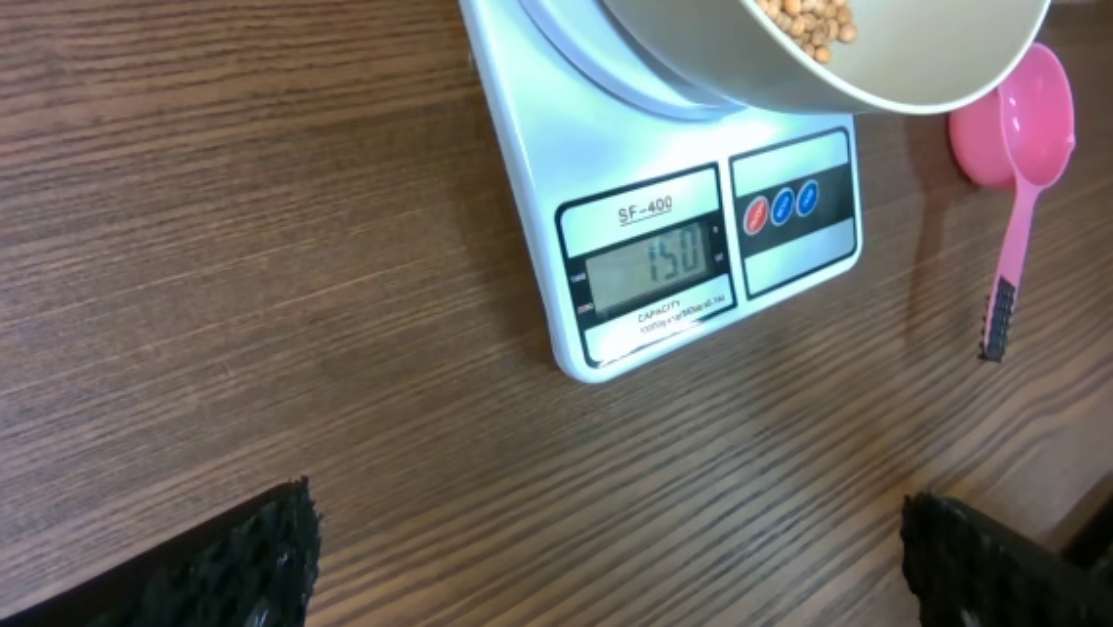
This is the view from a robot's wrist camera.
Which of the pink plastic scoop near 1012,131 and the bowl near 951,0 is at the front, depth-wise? bowl
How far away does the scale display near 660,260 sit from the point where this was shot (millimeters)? 217
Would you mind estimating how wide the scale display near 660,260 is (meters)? 0.019
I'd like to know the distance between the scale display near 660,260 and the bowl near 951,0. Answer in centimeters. 12.5
